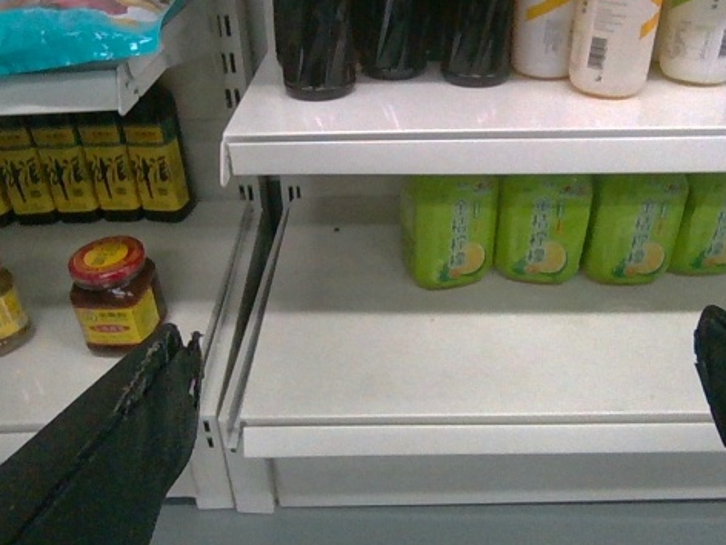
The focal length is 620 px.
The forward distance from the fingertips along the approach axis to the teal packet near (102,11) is 39.2 cm.
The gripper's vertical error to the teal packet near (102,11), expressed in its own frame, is 4.6 cm down.
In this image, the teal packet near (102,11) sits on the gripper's left.
